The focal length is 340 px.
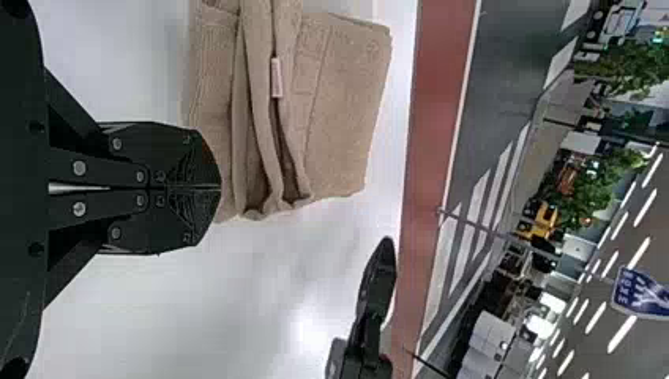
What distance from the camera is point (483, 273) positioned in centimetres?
795.3

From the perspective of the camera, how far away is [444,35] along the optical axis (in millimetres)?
2374

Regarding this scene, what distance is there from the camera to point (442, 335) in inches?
264.18

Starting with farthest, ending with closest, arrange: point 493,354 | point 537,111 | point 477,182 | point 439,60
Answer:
point 493,354
point 537,111
point 477,182
point 439,60

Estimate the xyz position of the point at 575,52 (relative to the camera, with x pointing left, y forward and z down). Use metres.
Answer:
(-5.130, 7.217, -2.886)

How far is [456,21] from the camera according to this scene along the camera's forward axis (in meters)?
2.454

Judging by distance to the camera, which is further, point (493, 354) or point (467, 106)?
point (493, 354)

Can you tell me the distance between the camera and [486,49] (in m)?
3.129

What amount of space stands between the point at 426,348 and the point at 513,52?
186.02 inches

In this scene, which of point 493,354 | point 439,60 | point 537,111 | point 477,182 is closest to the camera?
point 439,60

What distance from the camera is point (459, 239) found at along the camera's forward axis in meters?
4.904

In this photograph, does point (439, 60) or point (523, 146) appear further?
point (523, 146)

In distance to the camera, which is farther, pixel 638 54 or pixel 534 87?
pixel 638 54

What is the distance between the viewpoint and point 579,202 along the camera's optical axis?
31.302ft

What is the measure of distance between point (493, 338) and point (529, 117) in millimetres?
5165

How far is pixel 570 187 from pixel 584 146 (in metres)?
1.797

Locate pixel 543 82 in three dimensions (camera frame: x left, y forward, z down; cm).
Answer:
(-359.7, 583.6, -181.2)

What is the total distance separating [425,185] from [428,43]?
4.191 feet

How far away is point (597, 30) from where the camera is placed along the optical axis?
7.410 meters

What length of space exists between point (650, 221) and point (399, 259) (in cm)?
854.3

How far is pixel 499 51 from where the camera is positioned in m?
3.408

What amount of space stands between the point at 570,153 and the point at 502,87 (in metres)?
9.044

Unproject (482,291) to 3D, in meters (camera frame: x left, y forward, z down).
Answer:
(-3.800, 8.773, 2.664)
